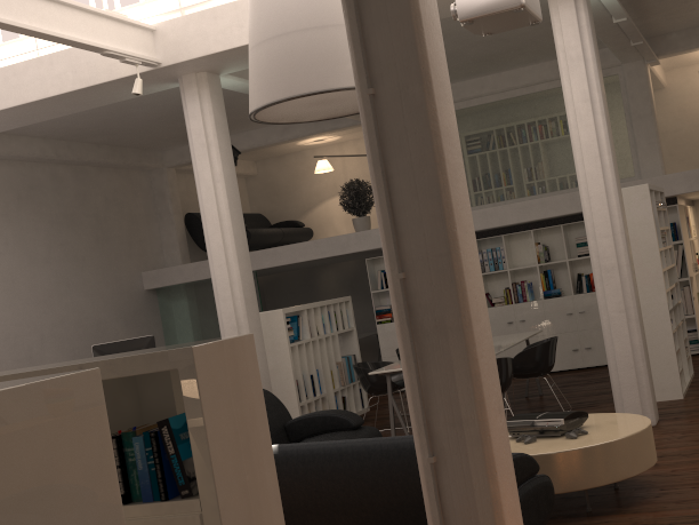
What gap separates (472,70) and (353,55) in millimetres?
12336

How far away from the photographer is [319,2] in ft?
27.7

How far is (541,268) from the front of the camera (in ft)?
57.2

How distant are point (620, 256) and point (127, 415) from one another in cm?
735

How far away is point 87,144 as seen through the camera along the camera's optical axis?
1834 centimetres

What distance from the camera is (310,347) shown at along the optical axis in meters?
14.1

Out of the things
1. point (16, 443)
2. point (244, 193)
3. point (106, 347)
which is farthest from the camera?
point (244, 193)

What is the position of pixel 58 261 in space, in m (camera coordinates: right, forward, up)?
(-4.97, 17.64, 0.02)

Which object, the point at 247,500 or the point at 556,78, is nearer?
the point at 247,500

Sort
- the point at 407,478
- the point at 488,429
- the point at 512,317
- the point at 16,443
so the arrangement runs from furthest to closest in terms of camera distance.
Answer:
the point at 512,317
the point at 407,478
the point at 488,429
the point at 16,443

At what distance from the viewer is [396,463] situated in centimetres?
584

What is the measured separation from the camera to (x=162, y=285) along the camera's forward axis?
19612 millimetres

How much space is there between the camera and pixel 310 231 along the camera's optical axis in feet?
76.1

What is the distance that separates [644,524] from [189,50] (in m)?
7.65

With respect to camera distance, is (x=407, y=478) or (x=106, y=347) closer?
(x=407, y=478)

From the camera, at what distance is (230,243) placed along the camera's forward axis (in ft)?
42.0

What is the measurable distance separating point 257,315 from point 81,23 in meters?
4.17

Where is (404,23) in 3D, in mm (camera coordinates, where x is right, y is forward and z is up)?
(280, 5108, 1199)

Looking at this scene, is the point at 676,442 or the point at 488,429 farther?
the point at 676,442

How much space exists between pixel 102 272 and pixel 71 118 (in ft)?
11.8

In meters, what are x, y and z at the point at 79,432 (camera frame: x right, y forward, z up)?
(-0.93, 3.54, -0.59)

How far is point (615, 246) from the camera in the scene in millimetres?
10902

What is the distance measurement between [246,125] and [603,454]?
12773mm
